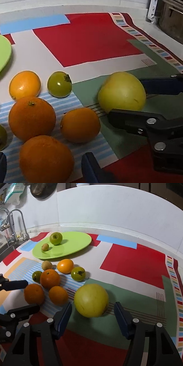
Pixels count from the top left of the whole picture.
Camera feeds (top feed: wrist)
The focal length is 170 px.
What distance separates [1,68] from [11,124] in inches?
3.71

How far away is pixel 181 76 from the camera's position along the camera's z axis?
0.549 ft

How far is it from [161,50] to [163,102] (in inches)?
7.32

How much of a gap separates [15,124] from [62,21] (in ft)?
0.98

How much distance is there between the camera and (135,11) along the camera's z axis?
0.50m

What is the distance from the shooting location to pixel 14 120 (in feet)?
0.41

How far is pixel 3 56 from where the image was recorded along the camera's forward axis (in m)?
0.21

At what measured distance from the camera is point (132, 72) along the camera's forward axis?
26.2 centimetres

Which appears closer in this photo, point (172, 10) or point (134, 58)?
point (134, 58)

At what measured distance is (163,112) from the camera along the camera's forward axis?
0.21 meters

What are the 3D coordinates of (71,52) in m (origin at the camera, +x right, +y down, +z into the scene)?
(-0.031, -0.064, 0.273)

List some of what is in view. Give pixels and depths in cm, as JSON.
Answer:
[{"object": "rack", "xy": [154, 0], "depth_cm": 48.3}]

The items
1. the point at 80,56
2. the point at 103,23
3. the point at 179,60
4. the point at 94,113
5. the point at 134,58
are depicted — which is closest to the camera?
the point at 94,113

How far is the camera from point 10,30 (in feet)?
0.99

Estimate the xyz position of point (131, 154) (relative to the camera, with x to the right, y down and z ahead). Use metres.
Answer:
(0.041, 0.058, 0.153)

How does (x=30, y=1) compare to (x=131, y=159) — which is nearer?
(x=131, y=159)

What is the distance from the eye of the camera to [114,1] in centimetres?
45.4

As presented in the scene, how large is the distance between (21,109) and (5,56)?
0.12 meters
